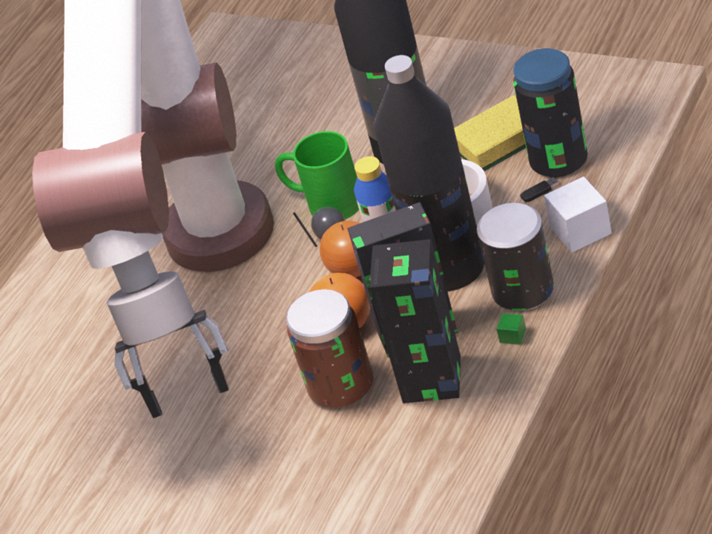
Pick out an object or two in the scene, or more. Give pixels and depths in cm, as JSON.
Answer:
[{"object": "bottle", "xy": [428, 168], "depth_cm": 214.1}, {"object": "jar", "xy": [329, 348], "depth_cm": 210.1}]

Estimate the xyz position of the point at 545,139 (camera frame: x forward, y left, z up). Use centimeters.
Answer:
(232.9, -23.1, 15.5)

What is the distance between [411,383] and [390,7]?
0.472 metres

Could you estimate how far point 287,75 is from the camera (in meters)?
2.647

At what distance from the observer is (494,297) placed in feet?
7.312

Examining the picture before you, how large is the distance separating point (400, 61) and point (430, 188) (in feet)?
0.511

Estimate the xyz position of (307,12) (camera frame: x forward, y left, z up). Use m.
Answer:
(3.842, 0.098, 0.510)

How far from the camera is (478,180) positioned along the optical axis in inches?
92.60

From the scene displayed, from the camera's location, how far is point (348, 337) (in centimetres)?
210.8

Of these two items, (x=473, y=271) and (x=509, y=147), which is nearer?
(x=473, y=271)

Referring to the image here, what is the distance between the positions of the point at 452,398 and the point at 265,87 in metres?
0.672

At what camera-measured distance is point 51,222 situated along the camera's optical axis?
1.977 m

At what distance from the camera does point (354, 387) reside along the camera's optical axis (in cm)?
215.2

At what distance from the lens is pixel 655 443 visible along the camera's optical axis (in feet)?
9.359

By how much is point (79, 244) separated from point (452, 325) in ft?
1.428

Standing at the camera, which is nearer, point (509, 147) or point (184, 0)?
point (509, 147)

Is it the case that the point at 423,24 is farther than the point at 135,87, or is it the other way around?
the point at 423,24

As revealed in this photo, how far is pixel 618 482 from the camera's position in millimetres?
2814
